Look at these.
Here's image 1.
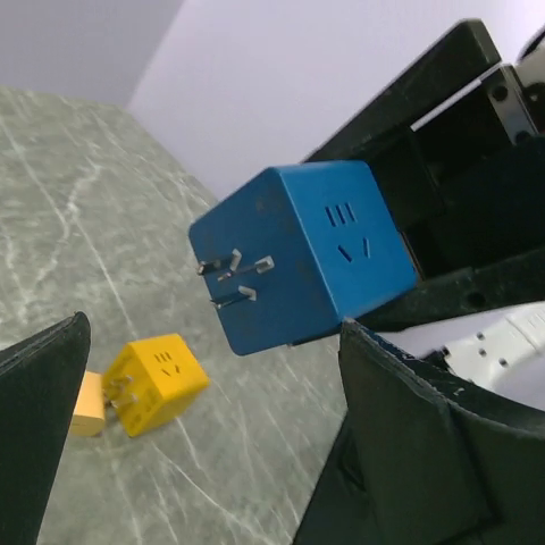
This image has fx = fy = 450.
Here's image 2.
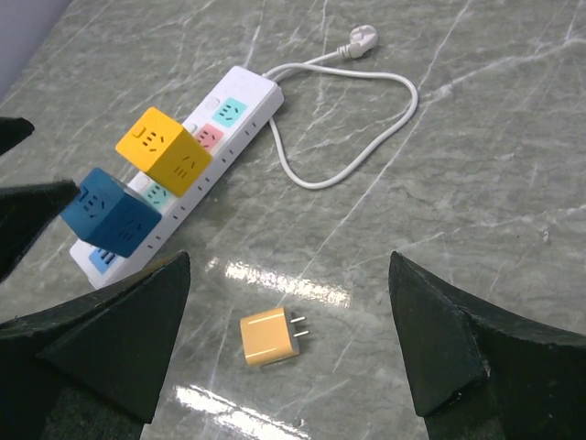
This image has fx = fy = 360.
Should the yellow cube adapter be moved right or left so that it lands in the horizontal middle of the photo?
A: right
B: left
A
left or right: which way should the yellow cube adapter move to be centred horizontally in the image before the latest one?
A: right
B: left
A
